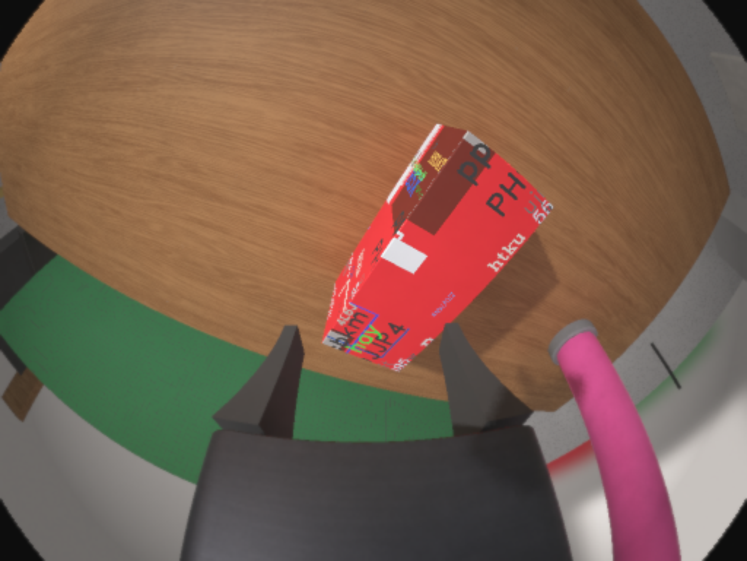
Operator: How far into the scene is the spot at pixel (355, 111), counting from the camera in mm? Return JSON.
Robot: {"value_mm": 193}
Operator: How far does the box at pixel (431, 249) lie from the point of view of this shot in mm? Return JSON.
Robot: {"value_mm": 165}
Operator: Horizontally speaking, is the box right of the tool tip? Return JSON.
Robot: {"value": true}
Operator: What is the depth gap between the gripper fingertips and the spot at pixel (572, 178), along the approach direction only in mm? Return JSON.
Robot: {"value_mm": 150}
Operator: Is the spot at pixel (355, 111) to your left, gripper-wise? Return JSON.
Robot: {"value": true}
